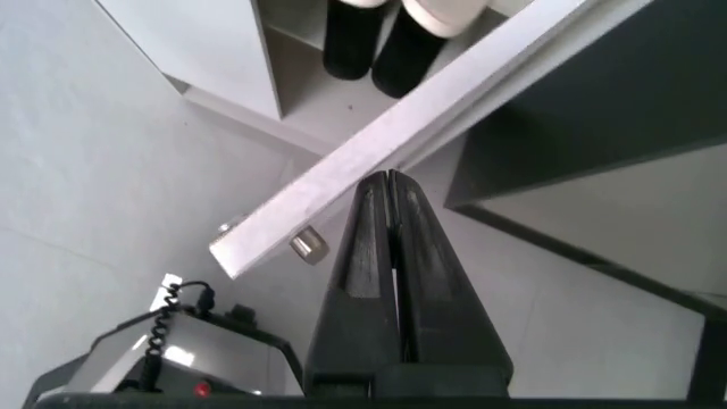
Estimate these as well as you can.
Query: Please report the distance between the lens and the spot at pixel column 70, row 106. (in centimeters) A rough figure will do.
Result: 98 centimetres.
Query: For this image, determine the depth of the spot at pixel column 100, row 66. (in centimeters) A rough figure will do.
Result: 99 centimetres.
Query: i need the depth for the spot at pixel column 169, row 167
(in centimeters) A rough figure will do.
Result: 100 centimetres.
Query: Find the distance between the spot at pixel column 235, row 210 and the camera. (in centimeters) A rough figure will do.
Result: 101 centimetres.
Query: Quick one: depth of the spot at pixel column 582, row 370 (centimeters)? A rough figure will do.
Result: 111 centimetres.
Query: How far from the camera would you say the spot at pixel column 56, row 117 is (centimeters)? A rough figure will do.
Result: 97 centimetres.
